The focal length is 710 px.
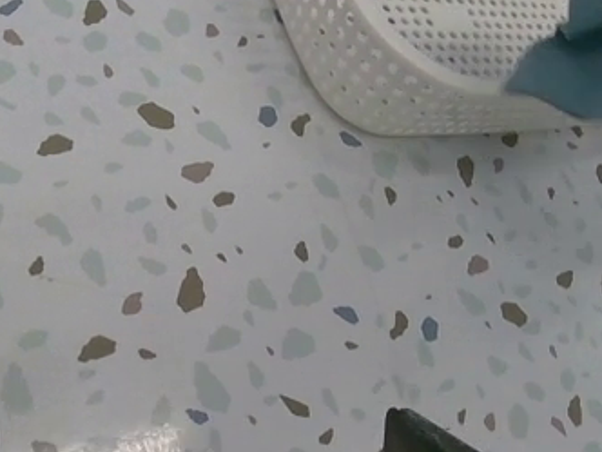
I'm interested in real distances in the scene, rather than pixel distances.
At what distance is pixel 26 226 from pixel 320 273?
160mm

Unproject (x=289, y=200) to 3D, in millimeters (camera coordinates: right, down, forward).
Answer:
(-7, -14, 408)

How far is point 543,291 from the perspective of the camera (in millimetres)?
481

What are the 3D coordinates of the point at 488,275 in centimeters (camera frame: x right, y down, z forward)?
(11.8, 3.2, 46.2)

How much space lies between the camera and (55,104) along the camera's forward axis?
0.36 meters

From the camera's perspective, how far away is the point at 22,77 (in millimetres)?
359

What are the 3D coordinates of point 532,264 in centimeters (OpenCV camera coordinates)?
(15.2, 2.6, 48.6)

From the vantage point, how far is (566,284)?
0.50 metres

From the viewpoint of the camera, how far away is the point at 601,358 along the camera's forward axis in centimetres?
48.0

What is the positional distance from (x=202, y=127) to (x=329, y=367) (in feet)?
0.49

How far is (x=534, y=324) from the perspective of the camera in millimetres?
463

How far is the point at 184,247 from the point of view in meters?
0.36

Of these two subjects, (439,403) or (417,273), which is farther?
(417,273)

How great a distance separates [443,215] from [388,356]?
0.370 ft

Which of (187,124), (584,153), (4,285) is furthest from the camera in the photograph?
(584,153)

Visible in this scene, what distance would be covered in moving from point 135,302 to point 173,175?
0.08 m

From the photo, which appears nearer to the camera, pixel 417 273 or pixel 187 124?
pixel 187 124

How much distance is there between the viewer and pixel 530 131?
54.7 centimetres

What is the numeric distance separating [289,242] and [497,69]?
250 mm

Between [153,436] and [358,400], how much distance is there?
0.12m

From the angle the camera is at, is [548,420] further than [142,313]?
Yes

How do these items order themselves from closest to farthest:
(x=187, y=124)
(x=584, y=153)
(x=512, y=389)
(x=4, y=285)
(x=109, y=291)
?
(x=4, y=285) → (x=109, y=291) → (x=187, y=124) → (x=512, y=389) → (x=584, y=153)

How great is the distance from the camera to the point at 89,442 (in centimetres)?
29.5
